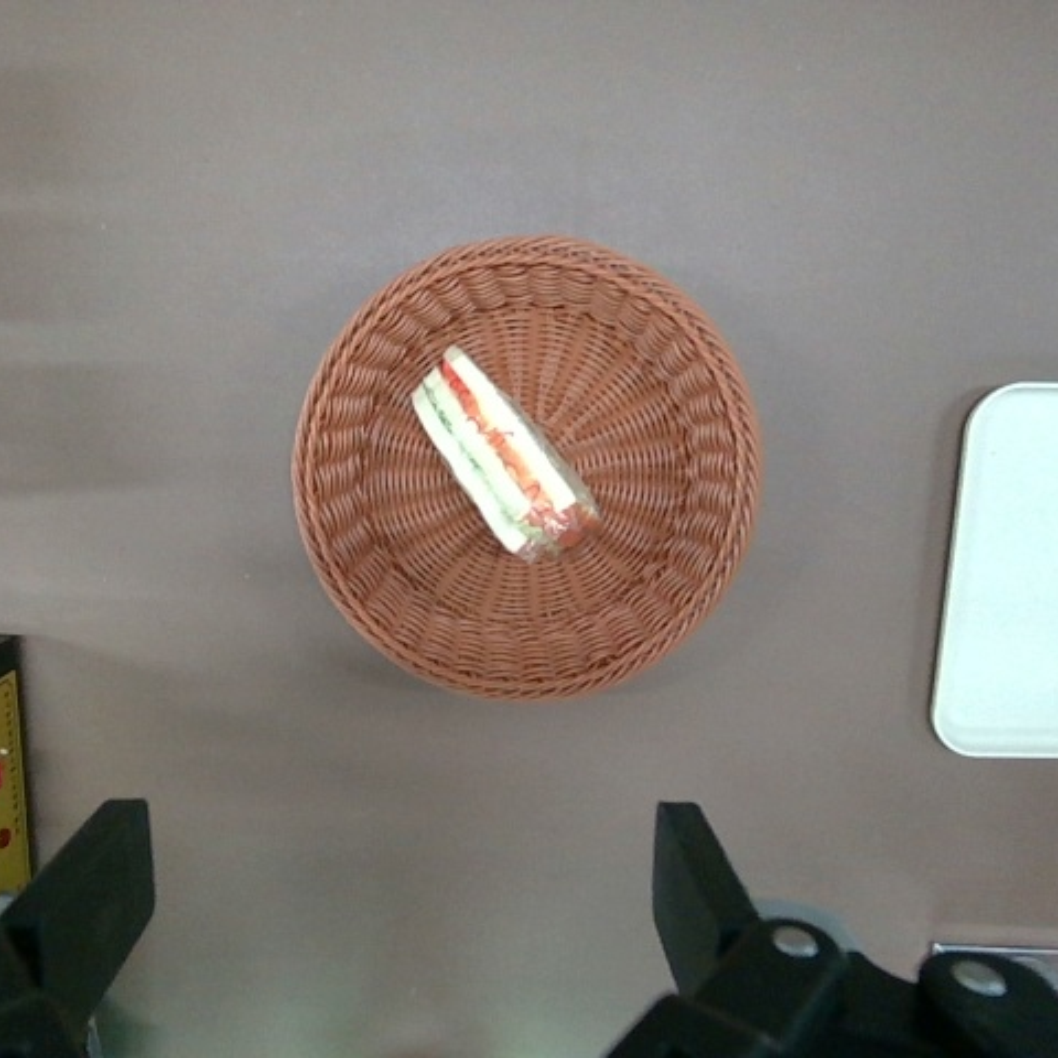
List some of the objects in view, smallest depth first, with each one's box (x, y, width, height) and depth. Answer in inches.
wrapped sandwich: [412, 346, 188, 216]; 18.6 in
brown wicker basket: [293, 238, 467, 461]; 22.2 in

